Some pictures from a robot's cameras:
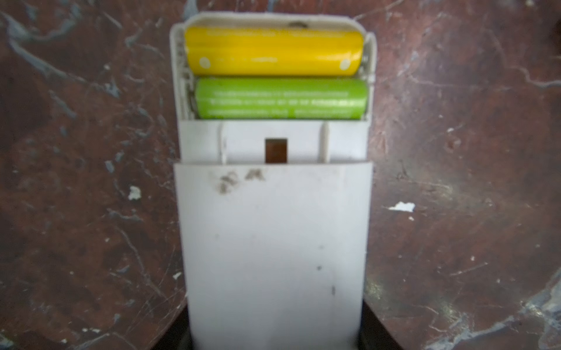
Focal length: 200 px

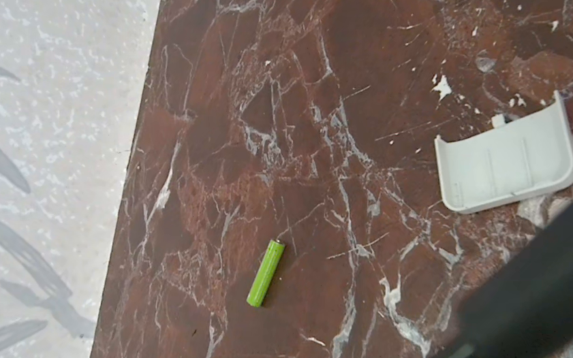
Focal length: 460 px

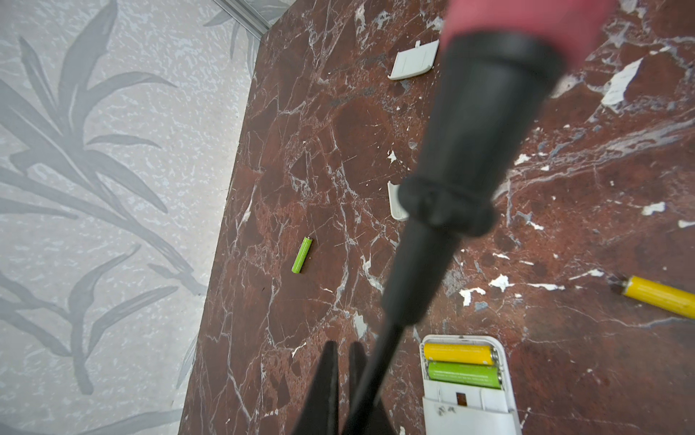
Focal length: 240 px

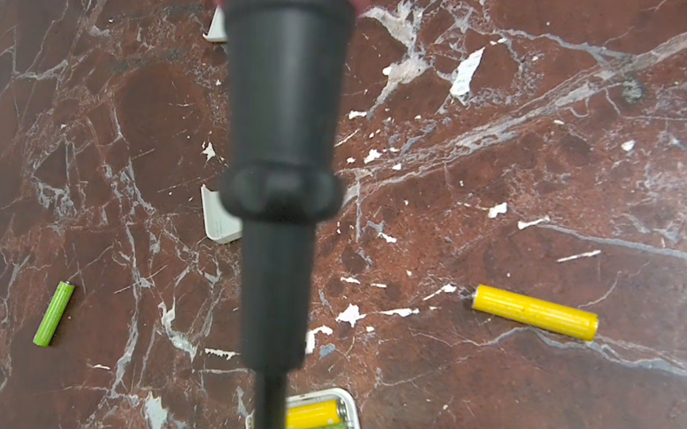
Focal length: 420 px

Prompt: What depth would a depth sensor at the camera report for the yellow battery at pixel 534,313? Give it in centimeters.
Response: It's roughly 18.3 cm from the lens.

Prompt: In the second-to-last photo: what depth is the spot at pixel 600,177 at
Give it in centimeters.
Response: Maybe 14.4 cm.

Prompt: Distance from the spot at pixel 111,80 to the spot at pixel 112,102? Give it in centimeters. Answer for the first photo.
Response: Estimated: 0.7 cm.

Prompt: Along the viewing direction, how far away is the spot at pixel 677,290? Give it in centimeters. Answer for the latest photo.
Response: The depth is 18.3 cm.

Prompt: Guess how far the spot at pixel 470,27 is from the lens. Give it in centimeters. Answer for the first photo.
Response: Its depth is about 6.5 cm.

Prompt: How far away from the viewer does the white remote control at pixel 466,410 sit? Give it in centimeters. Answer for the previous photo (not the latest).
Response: It's roughly 14.8 cm from the lens.

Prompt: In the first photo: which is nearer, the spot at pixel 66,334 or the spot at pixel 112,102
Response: The spot at pixel 112,102, it seems.

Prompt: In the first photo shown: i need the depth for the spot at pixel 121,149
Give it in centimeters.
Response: Approximately 7.5 cm.

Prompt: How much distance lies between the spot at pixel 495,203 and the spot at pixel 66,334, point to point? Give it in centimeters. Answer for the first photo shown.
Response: I get 22.3 cm.

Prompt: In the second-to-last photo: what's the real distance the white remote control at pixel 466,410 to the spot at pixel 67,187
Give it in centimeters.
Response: 57.2 cm

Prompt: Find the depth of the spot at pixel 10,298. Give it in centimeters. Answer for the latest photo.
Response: The spot at pixel 10,298 sits about 27.7 cm away.

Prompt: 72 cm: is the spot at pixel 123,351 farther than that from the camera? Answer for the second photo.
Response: No.

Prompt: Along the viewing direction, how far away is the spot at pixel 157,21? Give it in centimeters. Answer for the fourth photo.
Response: It's 33.8 cm away.

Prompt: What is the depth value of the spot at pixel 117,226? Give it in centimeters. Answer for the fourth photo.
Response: The spot at pixel 117,226 sits about 27.2 cm away.

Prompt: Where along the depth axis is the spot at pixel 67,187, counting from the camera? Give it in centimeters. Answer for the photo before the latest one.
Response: It's 37.4 cm away.

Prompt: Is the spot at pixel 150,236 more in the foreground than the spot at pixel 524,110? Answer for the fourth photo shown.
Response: No.

